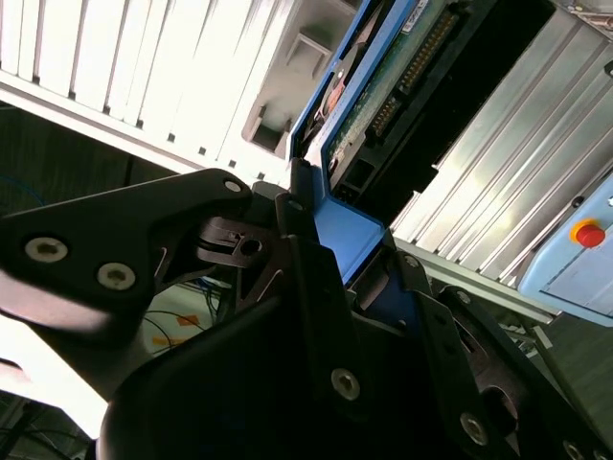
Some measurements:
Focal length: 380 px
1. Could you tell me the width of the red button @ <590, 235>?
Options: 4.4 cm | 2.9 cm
2.9 cm
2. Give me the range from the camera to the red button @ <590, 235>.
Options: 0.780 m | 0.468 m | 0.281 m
0.468 m
